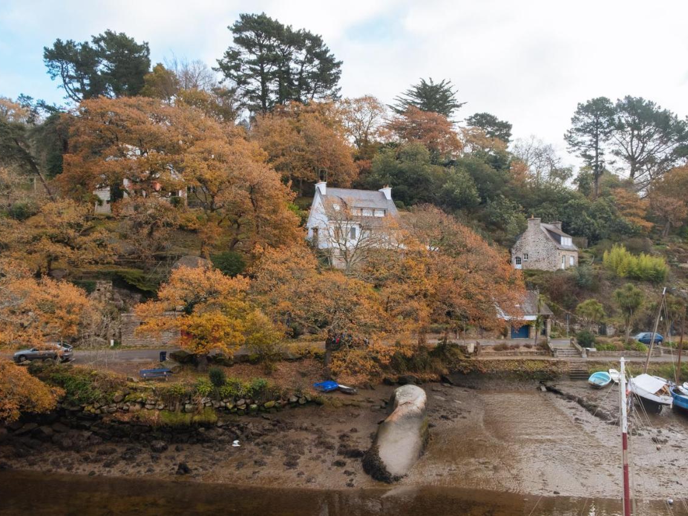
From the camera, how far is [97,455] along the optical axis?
19.4 metres

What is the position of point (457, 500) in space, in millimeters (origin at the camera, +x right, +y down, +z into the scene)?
(4062, 8682, 16753)

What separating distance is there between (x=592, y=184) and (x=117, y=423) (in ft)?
213

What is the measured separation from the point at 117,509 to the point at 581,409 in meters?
23.8

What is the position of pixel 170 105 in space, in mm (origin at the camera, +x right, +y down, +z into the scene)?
(-16888, -14817, 44675)

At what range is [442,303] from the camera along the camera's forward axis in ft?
101

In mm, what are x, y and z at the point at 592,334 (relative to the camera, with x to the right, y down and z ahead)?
(19847, 6142, 37731)

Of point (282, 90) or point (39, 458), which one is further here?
point (282, 90)

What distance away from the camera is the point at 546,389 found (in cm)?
3010

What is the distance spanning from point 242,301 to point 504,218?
3797 centimetres

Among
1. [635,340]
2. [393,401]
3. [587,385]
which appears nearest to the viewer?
[393,401]

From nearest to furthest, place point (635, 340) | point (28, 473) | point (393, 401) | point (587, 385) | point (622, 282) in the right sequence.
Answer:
point (28, 473) < point (393, 401) < point (587, 385) < point (635, 340) < point (622, 282)

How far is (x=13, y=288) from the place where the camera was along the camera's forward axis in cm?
2136

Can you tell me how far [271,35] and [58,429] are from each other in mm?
45731

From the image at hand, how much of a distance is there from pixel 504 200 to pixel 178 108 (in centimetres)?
3768

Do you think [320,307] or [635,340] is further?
[635,340]

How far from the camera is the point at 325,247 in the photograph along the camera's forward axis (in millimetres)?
41718

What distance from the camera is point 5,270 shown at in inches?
916

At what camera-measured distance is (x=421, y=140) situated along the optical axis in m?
58.5

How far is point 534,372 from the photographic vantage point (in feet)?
106

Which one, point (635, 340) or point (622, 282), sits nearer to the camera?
point (635, 340)

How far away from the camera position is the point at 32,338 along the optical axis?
19488 millimetres

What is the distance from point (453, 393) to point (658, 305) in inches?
1021
